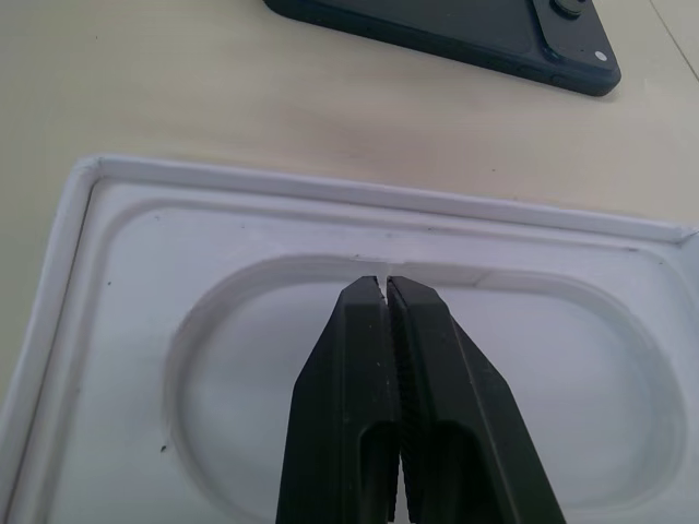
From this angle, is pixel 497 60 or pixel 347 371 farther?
pixel 497 60

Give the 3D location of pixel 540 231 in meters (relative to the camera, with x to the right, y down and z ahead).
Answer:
(0.061, -0.009, 0.135)

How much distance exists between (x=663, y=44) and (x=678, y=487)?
25.6 centimetres

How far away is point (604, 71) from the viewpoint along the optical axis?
199 mm

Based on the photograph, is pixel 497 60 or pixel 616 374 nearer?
pixel 616 374

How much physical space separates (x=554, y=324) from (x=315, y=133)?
0.094 m

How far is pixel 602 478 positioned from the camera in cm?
10.6

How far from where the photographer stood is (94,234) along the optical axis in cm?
9.9

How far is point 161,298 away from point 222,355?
1.9 cm

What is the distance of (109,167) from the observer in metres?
0.104

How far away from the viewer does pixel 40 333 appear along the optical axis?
85 mm

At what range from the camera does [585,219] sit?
138mm

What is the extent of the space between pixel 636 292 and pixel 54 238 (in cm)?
16.2

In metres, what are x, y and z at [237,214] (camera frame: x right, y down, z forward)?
(-0.028, -0.012, 0.113)

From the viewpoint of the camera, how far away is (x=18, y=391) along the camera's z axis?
0.080 meters

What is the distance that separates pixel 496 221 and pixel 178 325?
9.5cm

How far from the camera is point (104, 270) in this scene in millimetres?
97

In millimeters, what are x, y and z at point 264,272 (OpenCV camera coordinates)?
(-19, 3, 105)

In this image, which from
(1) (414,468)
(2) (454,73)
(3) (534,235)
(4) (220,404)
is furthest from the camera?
(2) (454,73)

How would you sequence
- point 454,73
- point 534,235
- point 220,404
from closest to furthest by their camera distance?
1. point 220,404
2. point 534,235
3. point 454,73

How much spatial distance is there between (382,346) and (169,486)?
0.051 metres

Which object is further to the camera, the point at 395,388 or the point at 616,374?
the point at 616,374

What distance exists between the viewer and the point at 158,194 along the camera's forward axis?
4.27 inches
